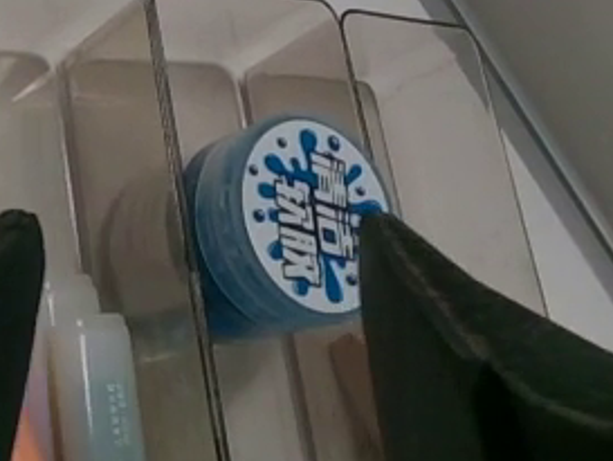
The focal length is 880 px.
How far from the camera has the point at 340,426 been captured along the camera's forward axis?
0.341 m

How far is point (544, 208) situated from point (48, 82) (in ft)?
0.932

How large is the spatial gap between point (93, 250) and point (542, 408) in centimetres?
23.0

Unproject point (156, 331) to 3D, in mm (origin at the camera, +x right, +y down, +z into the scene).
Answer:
(-45, 29, 262)

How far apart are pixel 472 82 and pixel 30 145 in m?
0.181

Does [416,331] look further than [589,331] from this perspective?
No

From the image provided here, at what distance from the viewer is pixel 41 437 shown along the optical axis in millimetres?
239

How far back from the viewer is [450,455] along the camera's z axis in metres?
0.091

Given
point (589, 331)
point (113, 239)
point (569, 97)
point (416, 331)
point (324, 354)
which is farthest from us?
point (569, 97)

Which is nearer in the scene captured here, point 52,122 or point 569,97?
point 52,122

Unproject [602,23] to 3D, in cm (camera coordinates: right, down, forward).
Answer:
(16.0, -11.2, 47.9)

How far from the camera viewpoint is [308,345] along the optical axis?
1.112ft

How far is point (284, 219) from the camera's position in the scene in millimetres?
251

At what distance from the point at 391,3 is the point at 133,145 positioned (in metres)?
0.213

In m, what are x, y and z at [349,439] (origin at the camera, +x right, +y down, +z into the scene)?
(0.015, 0.077, 0.342)

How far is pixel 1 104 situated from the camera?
0.909 ft

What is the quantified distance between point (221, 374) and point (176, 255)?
7.8 centimetres

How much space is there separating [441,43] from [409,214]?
7.8 centimetres

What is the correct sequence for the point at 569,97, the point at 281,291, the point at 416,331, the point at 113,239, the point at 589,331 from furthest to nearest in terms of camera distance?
the point at 569,97
the point at 589,331
the point at 113,239
the point at 281,291
the point at 416,331

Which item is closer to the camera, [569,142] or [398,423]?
[398,423]

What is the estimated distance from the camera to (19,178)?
0.276 m

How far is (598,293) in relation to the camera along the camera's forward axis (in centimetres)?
49.1

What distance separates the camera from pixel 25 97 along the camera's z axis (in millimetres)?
283
